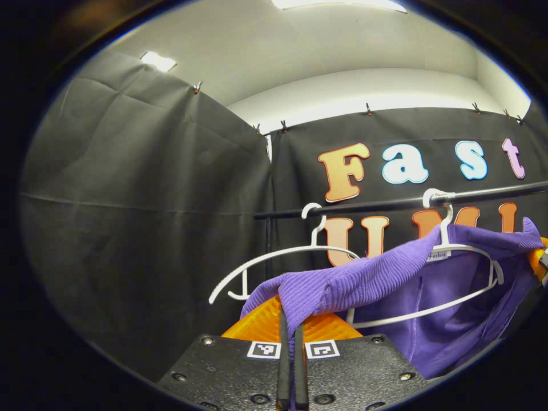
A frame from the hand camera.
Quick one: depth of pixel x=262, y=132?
Roughly 122.9 centimeters.
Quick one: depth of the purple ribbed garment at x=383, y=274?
Roughly 10.9 centimeters.
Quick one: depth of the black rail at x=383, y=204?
Roughly 24.1 centimeters.
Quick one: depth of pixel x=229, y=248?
Roughly 68.5 centimeters.
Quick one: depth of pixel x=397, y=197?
Roughly 68.2 centimeters.
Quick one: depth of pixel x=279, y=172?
Roughly 109.0 centimeters.
